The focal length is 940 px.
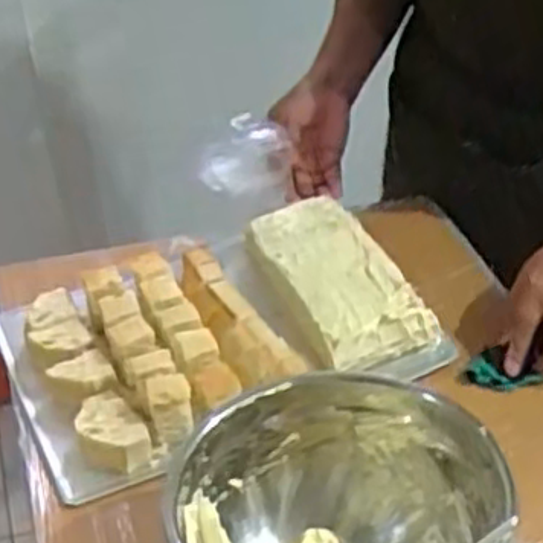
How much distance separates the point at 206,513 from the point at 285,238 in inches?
12.71

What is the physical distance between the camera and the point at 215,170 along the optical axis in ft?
3.054

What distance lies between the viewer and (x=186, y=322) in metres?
0.780

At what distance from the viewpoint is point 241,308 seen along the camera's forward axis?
81.5 cm

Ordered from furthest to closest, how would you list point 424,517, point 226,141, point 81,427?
point 226,141 > point 81,427 > point 424,517

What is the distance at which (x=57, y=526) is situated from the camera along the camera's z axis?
0.693 m

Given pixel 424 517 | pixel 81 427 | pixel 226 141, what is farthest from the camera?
pixel 226 141

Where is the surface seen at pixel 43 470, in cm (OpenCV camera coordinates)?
(-17.8, 15.6, 73.9)

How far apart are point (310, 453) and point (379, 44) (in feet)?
1.625

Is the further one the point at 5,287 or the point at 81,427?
the point at 5,287

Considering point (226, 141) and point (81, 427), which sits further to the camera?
point (226, 141)

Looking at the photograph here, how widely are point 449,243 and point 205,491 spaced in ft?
1.408

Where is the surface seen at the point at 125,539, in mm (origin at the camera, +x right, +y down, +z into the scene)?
(-108, 198, 687)

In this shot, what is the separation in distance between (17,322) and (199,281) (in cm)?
15.6

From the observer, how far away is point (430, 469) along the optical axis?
640mm

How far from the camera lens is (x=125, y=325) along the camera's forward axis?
792 mm

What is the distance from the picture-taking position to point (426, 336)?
79.6 cm

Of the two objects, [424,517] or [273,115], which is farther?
[273,115]

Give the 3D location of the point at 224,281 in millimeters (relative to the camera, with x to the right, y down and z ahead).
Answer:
(-40, 10, 837)

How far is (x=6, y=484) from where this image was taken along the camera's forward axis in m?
1.573

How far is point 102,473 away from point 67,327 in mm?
152

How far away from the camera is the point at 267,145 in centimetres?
91.9

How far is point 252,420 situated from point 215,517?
7.2cm
